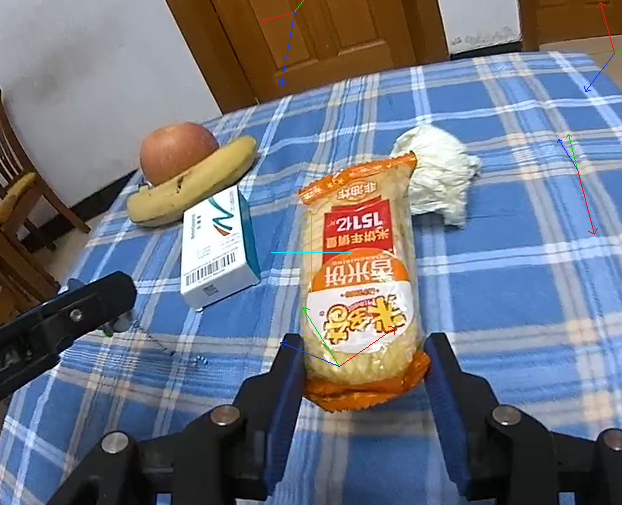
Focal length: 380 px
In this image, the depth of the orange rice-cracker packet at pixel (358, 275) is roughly 12.4 centimetres.
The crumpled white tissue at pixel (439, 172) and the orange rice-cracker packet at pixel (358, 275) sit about 10.1 centimetres from each other.
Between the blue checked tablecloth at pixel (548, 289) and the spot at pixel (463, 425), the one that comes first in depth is the spot at pixel (463, 425).
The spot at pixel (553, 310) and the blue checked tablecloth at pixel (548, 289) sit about 1.3 centimetres from each other.
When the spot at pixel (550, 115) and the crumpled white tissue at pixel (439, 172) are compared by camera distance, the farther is the spot at pixel (550, 115).
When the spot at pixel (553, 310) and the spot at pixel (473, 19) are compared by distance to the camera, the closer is the spot at pixel (553, 310).
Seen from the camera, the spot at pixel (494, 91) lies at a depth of 28.6 centimetres.
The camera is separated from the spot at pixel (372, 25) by 147.9 centimetres.
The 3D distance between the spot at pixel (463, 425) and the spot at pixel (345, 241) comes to 7.7 centimetres.
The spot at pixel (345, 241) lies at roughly 13.3 centimetres from the camera.
